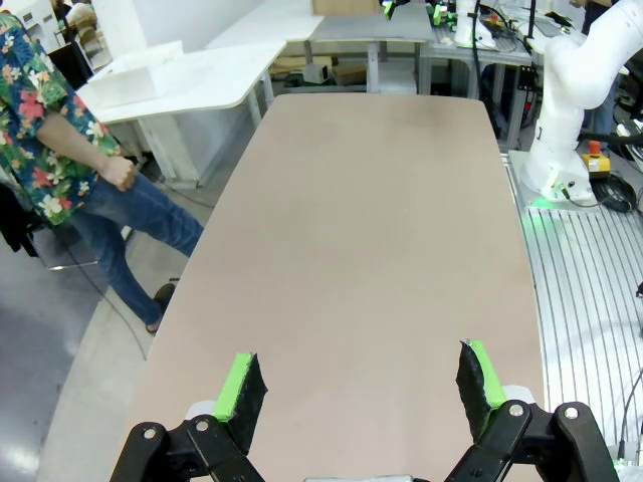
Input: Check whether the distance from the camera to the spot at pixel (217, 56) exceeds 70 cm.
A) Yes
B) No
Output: A) Yes
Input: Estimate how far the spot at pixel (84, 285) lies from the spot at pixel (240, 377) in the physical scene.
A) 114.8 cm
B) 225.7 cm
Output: B) 225.7 cm
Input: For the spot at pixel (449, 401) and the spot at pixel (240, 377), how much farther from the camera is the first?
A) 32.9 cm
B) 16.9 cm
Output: A) 32.9 cm
